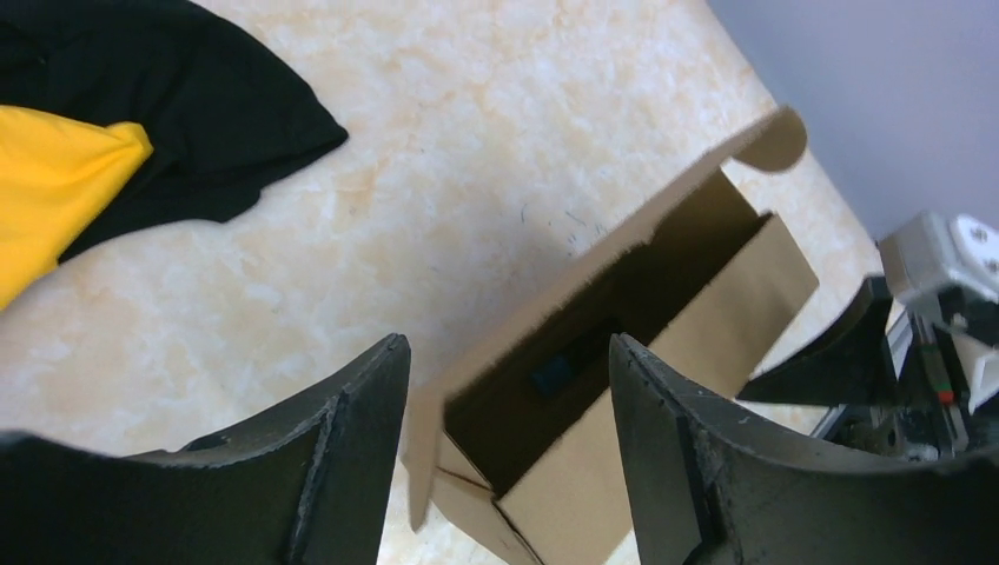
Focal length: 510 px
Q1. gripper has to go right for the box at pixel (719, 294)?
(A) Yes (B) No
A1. A

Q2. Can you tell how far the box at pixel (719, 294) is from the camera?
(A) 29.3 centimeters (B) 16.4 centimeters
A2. A

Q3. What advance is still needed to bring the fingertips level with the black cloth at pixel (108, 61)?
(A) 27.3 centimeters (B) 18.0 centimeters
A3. A

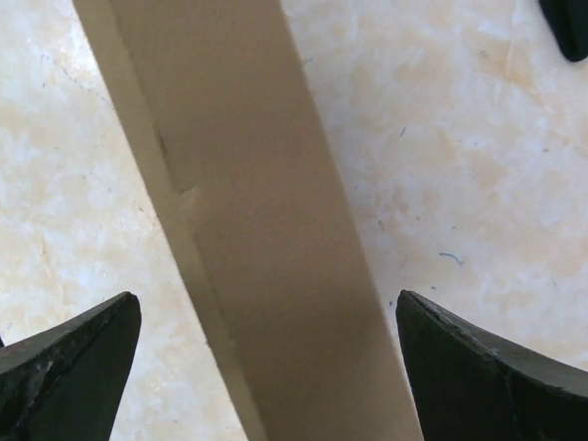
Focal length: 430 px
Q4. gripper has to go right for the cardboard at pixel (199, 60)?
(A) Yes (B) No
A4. B

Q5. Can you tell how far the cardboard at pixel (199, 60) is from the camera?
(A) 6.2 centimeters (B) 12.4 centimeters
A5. B

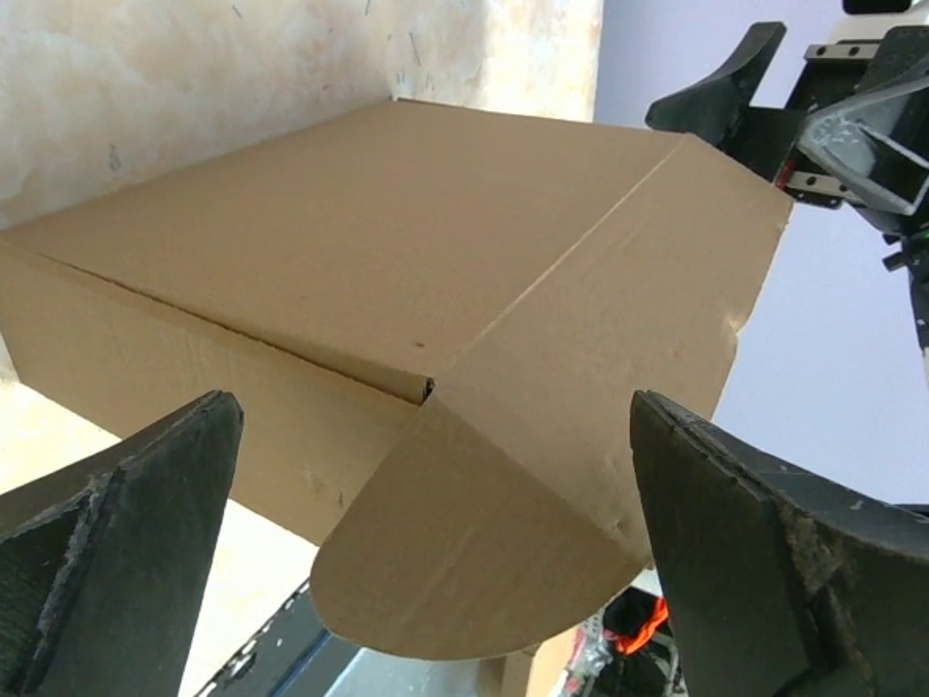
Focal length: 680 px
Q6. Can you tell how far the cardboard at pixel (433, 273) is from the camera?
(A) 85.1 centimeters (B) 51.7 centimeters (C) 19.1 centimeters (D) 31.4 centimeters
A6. C

